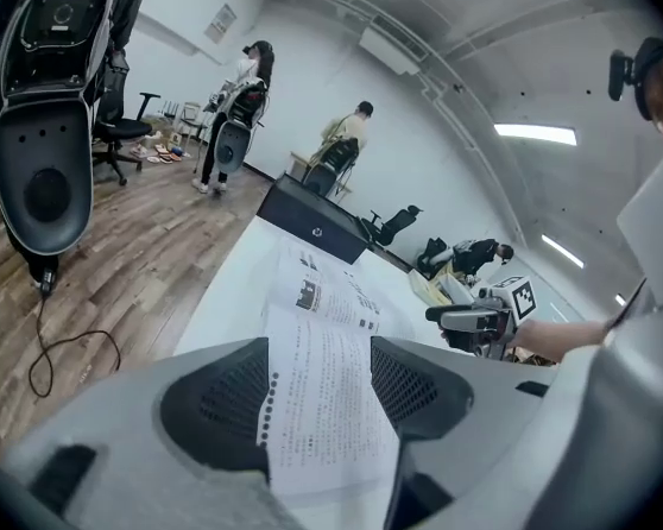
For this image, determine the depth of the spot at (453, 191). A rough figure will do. Depth: 11 feet.
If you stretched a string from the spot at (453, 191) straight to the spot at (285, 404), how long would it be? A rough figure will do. The distance is about 15 feet.
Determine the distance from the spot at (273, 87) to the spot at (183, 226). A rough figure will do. Roughly 9 feet.
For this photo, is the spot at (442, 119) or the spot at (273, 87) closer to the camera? The spot at (273, 87), by the look of it.
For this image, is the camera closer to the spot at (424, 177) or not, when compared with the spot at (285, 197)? no
